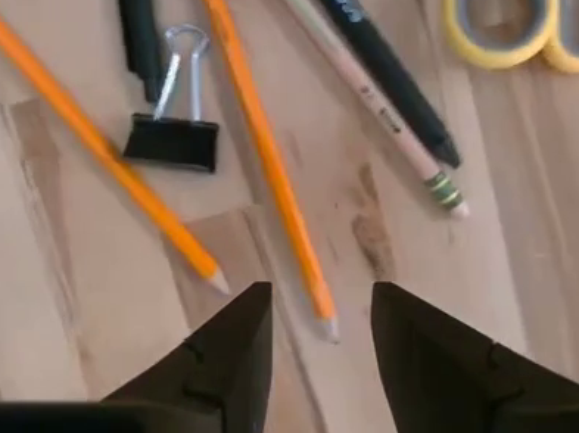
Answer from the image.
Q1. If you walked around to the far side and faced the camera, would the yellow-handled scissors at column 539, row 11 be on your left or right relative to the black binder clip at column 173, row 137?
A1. left

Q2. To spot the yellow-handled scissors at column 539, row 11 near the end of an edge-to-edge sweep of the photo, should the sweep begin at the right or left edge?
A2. left

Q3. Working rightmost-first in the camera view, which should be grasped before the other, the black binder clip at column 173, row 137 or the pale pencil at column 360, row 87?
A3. the pale pencil

